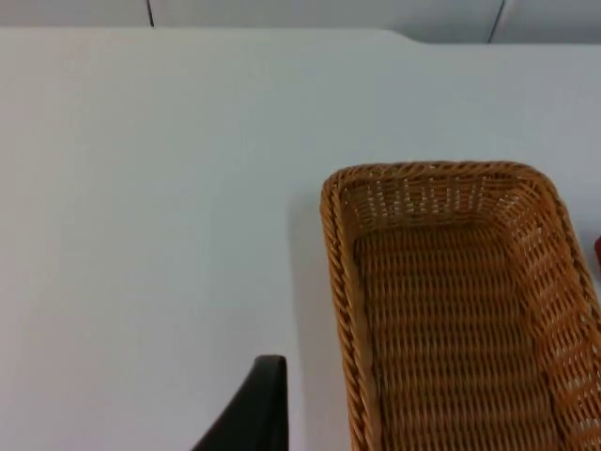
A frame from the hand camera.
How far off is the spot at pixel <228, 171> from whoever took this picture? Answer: Maybe 21.8 inches.
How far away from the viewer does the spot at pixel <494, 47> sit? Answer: It's 27.4 inches away.
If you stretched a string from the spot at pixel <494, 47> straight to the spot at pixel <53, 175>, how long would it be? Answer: My estimate is 20.3 inches.
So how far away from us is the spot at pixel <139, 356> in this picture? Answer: 17.2 inches or so.
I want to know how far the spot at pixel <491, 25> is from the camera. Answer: Depth: 26.5 inches.
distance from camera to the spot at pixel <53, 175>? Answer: Approximately 21.1 inches.
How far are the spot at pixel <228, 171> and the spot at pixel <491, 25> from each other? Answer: Somewhere around 14.3 inches.
